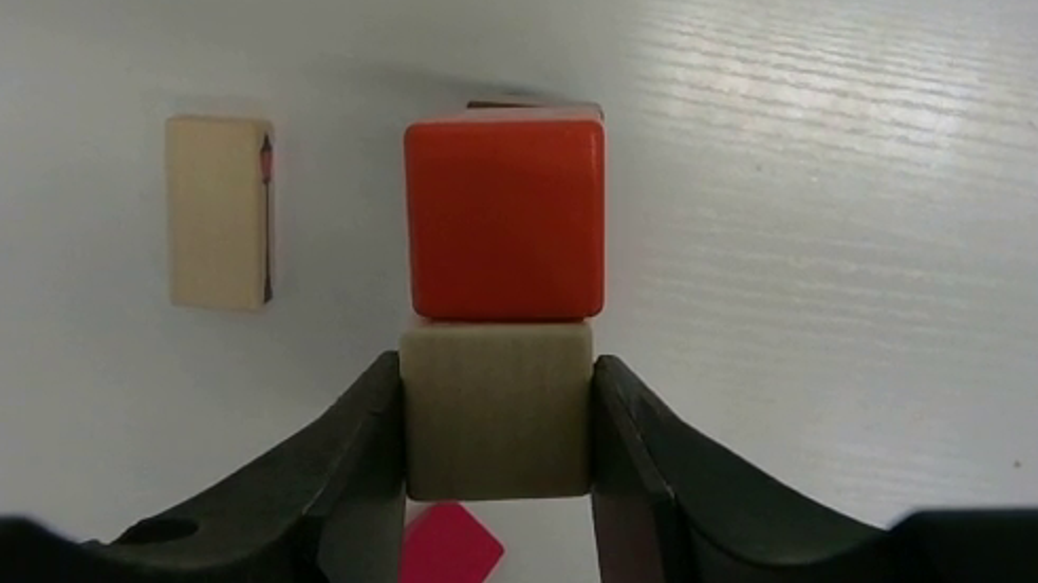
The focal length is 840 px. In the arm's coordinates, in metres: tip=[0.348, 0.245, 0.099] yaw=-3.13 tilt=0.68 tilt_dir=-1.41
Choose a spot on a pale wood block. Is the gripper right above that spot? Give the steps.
Pale wood block: at (495, 393)
Going straight down, the gripper lands at: (498, 367)
Gap right in the image ≈ 0.002 m
Gap up in the image ≈ 0.003 m
Image right, in the arm's axes = (cos(yaw), sin(yaw)) = (cos(-3.13), sin(-3.13)) = (-1.000, -0.012)
Image up, in the arm's axes = (-sin(yaw), cos(yaw)) = (0.012, -1.000)
Move = gap right × image right + gap up × image up = 0.002 × (-1.000, -0.012) + 0.003 × (0.012, -1.000) = (-0.002, -0.003) m
Goal = tip + move = (0.348, 0.245) + (-0.002, -0.003) = (0.346, 0.242) m
Distance to move = √((-0.002)² + (-0.003)²) = 0.004 m
Lined up (within 0.02 m)? 0.004 < 0.02, so yes
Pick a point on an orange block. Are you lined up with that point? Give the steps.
Orange block: at (506, 199)
Going straight down, the gripper lands at: (498, 367)
Gap right in the image ≈ 0.004 m
Gap up in the image ≈ 0.033 m
Image right, in the arm's axes = (cos(yaw), sin(yaw)) = (cos(-3.13), sin(-3.13)) = (-1.000, -0.012)
Image up, in the arm's axes = (-sin(yaw), cos(yaw)) = (0.012, -1.000)
Move = gap right × image right + gap up × image up = 0.004 × (-1.000, -0.012) + 0.033 × (0.012, -1.000) = (-0.004, -0.033) m
Goal = tip + move = (0.348, 0.245) + (-0.004, -0.033) = (0.344, 0.212) m
Distance to move = √((-0.004)² + (-0.033)²) = 0.033 m
Lined up (within 0.02 m)? 0.033 ≥ 0.02, so no
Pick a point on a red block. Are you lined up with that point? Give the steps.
Red block: at (449, 554)
Going straight down, the gripper lands at: (498, 367)
Gap right in the image ≈ -0.031 m
Gap up in the image ≈ -0.104 m
Image right, in the arm's axes = (cos(yaw), sin(yaw)) = (cos(-3.13), sin(-3.13)) = (-1.000, -0.012)
Image up, in the arm's axes = (-sin(yaw), cos(yaw)) = (0.012, -1.000)
Move = gap right × image right + gap up × image up = -0.031 × (-1.000, -0.012) + (-0.104) × (0.012, -1.000) = (0.030, 0.104) m
Goal = tip + move = (0.348, 0.245) + (0.030, 0.104) = (0.378, 0.349) m
Distance to move = √(0.030² + 0.104²) = 0.108 m
Lined up (within 0.02 m)? 0.108 ≥ 0.02, so no
